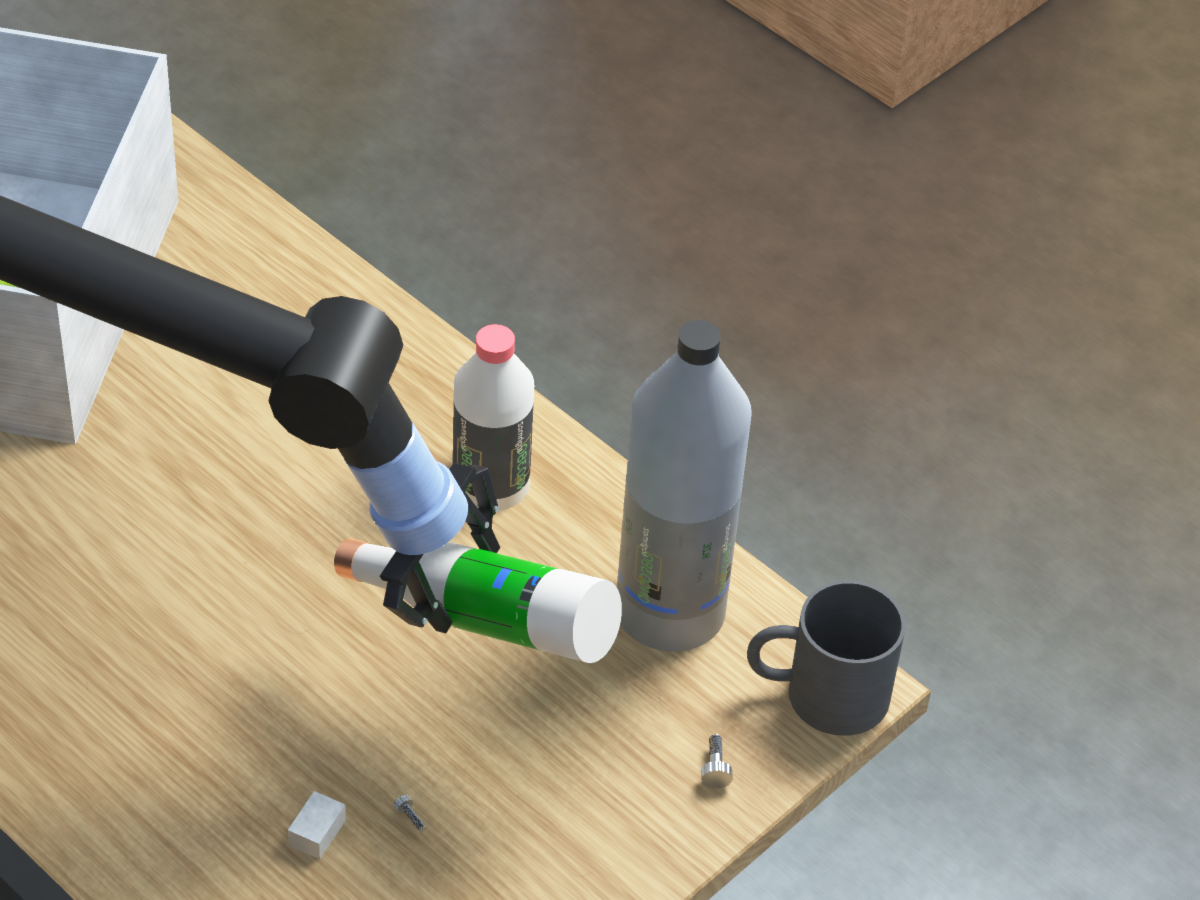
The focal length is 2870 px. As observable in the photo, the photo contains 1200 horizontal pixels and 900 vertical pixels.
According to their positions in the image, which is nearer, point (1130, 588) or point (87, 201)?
point (87, 201)

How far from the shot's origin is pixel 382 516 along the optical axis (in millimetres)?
2004

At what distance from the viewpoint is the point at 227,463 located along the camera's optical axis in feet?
7.723

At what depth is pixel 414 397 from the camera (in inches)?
95.01

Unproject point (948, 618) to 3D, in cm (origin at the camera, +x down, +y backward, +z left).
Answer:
(18.8, -319.4, -38.8)

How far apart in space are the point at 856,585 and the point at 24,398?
2.277ft

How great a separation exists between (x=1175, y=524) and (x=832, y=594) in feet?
3.988

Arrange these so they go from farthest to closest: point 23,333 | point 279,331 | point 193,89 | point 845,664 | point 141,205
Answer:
point 193,89, point 141,205, point 23,333, point 845,664, point 279,331

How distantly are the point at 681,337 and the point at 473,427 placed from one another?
0.279 m

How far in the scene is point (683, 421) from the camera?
6.775 feet

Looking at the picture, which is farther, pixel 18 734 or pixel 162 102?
pixel 162 102

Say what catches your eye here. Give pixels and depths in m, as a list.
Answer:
- bolt [716, 766]: 2.146 m
- block [316, 825]: 2.097 m

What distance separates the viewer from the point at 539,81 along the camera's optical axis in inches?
148.25

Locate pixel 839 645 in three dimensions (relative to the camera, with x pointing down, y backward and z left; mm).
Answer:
(153, -2240, -187)

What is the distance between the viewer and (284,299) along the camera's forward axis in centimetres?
248.3

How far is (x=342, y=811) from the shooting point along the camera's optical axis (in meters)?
2.110

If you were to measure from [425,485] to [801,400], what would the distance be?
146.9 cm

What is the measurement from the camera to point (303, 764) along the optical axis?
215.7cm
